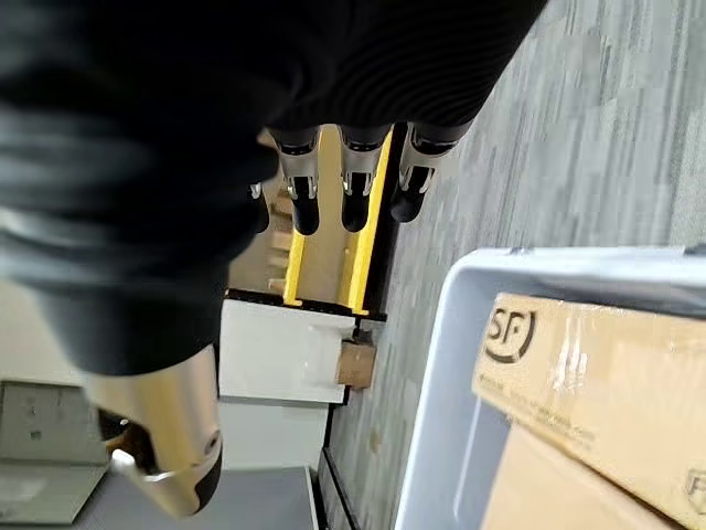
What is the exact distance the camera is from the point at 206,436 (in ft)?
0.326

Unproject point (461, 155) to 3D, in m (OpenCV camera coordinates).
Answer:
(0.413, -0.418, 1.152)

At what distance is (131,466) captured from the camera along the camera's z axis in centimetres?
9.3

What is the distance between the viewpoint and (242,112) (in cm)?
5.8

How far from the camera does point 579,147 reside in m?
0.795

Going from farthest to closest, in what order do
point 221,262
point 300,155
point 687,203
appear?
point 687,203, point 300,155, point 221,262

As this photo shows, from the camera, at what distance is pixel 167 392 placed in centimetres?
8.2

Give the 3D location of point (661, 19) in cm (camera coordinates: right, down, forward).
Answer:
(62.9, -50.8, 65.4)

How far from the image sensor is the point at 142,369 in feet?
0.251

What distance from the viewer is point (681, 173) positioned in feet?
1.970

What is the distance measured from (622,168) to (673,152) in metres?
0.091

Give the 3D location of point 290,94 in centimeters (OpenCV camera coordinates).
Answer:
(-0.8, -3.5, 6.5)

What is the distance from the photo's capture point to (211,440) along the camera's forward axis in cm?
10.3

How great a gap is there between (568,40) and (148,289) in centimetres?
116.0

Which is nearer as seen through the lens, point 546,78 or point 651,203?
point 651,203

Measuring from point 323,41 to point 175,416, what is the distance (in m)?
0.089

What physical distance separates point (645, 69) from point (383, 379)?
1173mm

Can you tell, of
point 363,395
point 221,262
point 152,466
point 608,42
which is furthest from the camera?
point 363,395

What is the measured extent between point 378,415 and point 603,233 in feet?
3.297

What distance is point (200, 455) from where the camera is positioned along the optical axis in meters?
0.101

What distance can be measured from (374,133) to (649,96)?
2.807ft

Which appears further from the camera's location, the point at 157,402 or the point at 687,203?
the point at 687,203

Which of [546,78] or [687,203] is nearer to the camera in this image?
[687,203]
